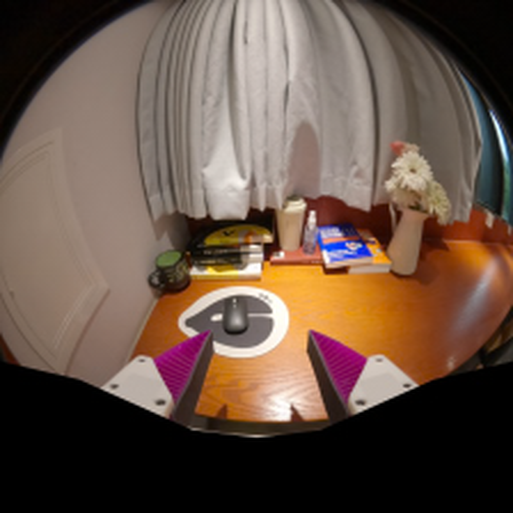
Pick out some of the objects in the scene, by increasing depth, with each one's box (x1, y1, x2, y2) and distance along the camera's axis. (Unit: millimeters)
white flower: [392, 151, 433, 192], 336 mm
white flower: [385, 176, 421, 208], 388 mm
black computer mouse: [222, 295, 250, 334], 425 mm
black and white mouse pad: [179, 286, 289, 357], 458 mm
white flower vase: [387, 208, 428, 275], 477 mm
dark green mug: [149, 250, 190, 293], 504 mm
clear spray bottle: [302, 211, 318, 254], 556 mm
beige tumbler: [275, 197, 307, 252], 562 mm
blue book: [318, 222, 373, 268], 588 mm
red book: [270, 245, 323, 266], 606 mm
black and yellow book: [188, 215, 275, 254], 617 mm

